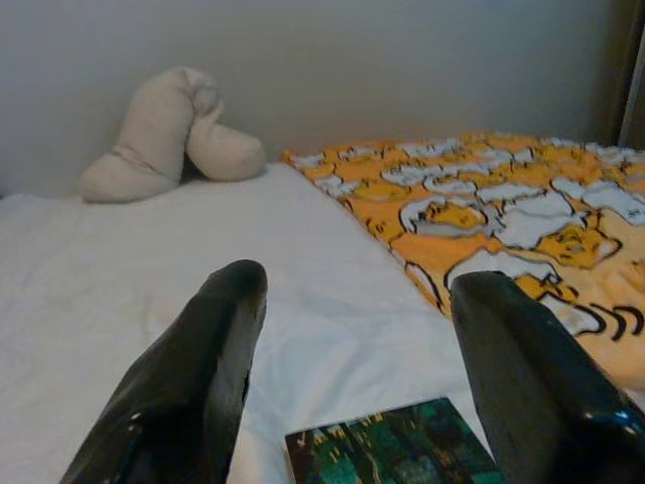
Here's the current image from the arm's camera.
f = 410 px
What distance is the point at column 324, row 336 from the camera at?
44.3 centimeters.
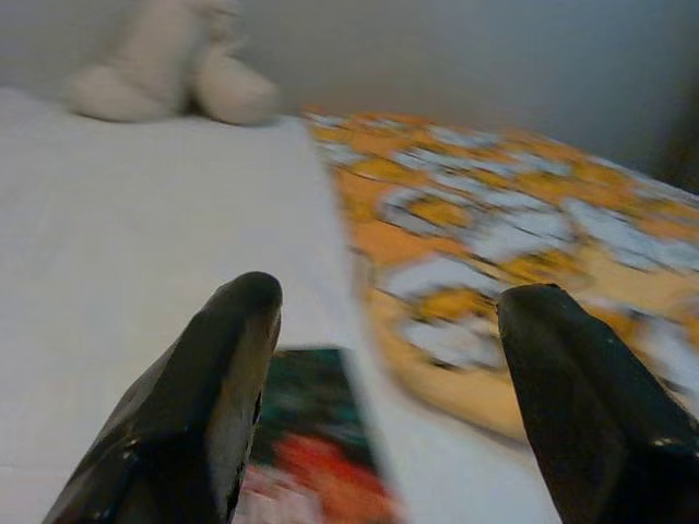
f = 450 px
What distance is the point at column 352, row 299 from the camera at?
47.8 centimeters.
